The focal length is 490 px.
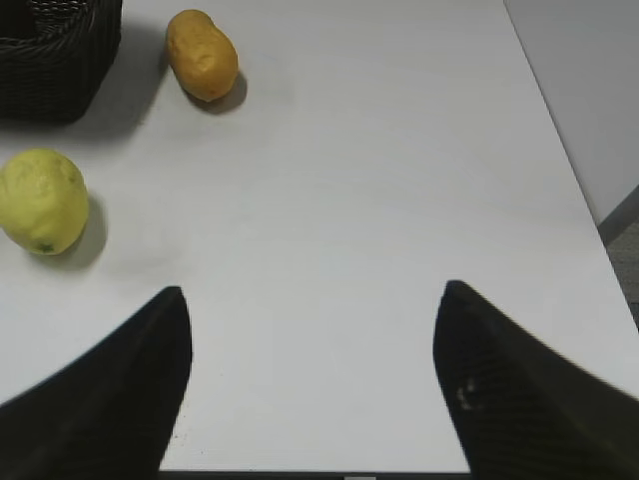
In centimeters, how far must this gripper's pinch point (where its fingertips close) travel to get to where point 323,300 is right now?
24.8

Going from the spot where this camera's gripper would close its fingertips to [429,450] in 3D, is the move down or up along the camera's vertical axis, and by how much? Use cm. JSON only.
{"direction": "down", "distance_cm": 11.6}

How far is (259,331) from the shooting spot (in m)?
0.352

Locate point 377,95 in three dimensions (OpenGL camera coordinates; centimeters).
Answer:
(5.8, 13.1, -51.1)

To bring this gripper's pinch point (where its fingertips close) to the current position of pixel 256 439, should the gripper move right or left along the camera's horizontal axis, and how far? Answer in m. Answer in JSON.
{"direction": "left", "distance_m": 0.040}

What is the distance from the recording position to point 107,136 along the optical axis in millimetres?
467

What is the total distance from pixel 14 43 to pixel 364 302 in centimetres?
34.3

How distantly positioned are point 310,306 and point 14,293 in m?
0.222

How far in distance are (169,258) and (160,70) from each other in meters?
0.242

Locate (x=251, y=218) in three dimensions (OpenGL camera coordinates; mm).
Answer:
(-59, 3, -411)

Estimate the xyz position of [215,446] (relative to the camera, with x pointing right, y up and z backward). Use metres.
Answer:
(-0.066, -0.140, -0.307)

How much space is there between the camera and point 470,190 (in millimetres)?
434

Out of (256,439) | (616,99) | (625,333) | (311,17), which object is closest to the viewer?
(256,439)

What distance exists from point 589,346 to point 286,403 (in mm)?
215

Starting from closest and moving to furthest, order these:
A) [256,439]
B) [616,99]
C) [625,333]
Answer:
[256,439] → [625,333] → [616,99]

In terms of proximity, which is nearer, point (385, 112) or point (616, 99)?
point (616, 99)

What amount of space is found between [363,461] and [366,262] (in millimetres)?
143

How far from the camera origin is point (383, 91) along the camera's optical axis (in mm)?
516

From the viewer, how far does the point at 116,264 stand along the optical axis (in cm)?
38.6

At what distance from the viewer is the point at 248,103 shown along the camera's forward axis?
0.499m

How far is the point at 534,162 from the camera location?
0.458 metres

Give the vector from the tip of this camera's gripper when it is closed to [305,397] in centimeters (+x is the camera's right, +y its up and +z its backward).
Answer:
(-1.0, -9.0, -20.3)

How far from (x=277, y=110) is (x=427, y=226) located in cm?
19.6

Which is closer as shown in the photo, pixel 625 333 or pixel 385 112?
pixel 625 333

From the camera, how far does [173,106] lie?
0.492 m

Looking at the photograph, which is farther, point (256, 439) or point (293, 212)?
point (293, 212)

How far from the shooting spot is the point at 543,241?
0.402 metres
